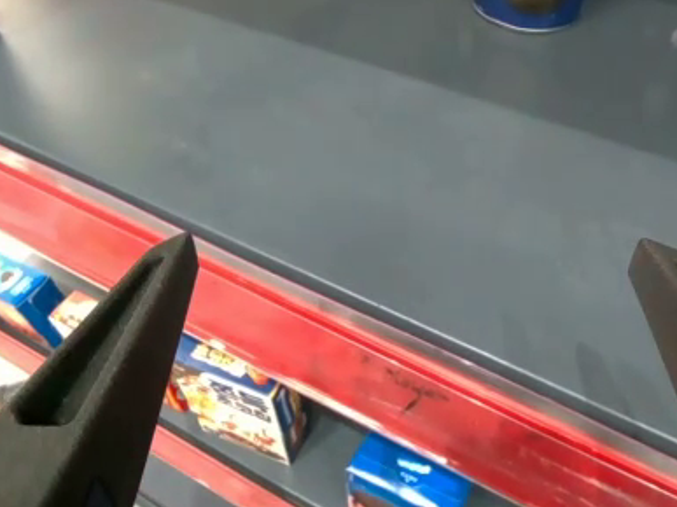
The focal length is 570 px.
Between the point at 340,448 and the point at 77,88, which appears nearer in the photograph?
the point at 77,88

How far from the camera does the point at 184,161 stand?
0.853 feet

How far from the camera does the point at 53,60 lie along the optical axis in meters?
0.310

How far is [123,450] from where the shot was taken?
0.284 ft

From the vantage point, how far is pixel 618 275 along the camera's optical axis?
21.7cm

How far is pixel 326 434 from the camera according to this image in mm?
562

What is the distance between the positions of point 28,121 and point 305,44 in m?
0.139

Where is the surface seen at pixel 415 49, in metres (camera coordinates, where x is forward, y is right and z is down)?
(0.304, 0.041, -0.107)

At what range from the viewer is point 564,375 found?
0.632 ft

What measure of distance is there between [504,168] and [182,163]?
5.60 inches

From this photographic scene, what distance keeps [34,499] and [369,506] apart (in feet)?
1.454

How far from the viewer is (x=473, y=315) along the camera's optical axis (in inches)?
8.22

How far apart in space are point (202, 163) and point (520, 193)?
0.458 ft

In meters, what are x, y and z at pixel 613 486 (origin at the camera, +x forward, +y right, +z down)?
(0.176, 0.088, 0.075)

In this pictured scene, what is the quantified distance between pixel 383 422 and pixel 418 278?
56 millimetres

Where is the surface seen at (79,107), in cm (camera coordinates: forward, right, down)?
(28.4, -12.3, -6.9)

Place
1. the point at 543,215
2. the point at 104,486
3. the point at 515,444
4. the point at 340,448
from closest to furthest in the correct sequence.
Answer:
the point at 104,486, the point at 515,444, the point at 543,215, the point at 340,448

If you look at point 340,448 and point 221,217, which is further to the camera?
point 340,448

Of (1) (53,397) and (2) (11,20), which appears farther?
(2) (11,20)

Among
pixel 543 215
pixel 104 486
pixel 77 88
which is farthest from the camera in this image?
pixel 77 88

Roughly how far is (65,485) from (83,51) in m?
0.295

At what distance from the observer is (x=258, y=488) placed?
0.554m

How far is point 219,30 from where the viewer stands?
1.050ft
